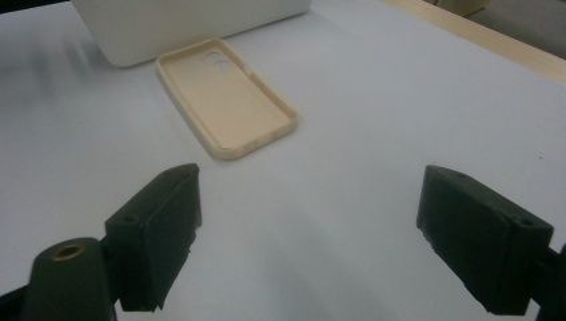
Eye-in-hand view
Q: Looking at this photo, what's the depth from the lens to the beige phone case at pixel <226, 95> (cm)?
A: 28.4
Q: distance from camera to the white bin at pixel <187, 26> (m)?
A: 0.315
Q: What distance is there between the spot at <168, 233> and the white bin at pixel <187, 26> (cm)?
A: 30.0
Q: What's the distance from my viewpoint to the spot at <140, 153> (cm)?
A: 24.1
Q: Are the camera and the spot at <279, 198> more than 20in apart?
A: no
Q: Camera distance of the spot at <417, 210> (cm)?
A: 20.4
